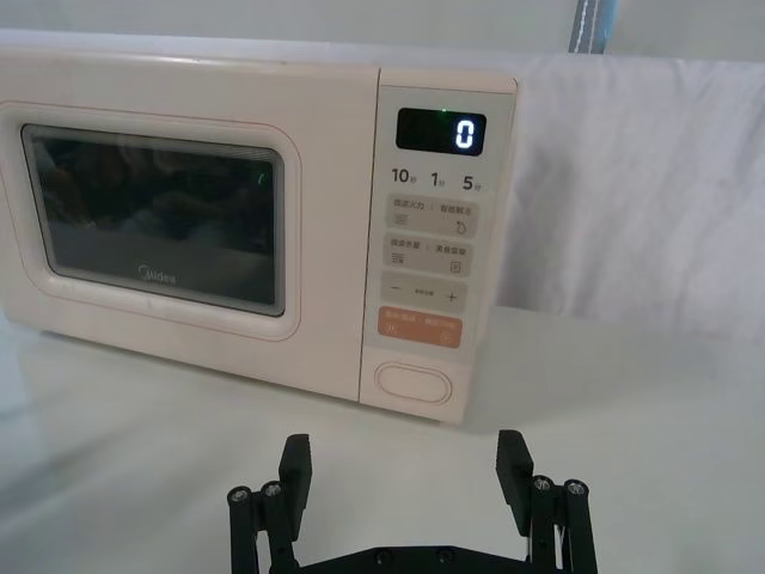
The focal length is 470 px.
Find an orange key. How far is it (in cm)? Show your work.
Pixel: (421, 327)
Endpoints: (378, 319), (460, 334)
Size in pixels = √((460 - 378)² + (334 - 319)²) = 83 px
Actual size ≈ 5.8 cm
Distance from the camera = focal length · actual size / size in pixels = 470 · 5.8 / 83 = 32.8 cm
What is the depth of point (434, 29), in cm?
74.0
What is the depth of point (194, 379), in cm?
39.9
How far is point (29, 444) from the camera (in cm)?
31.7
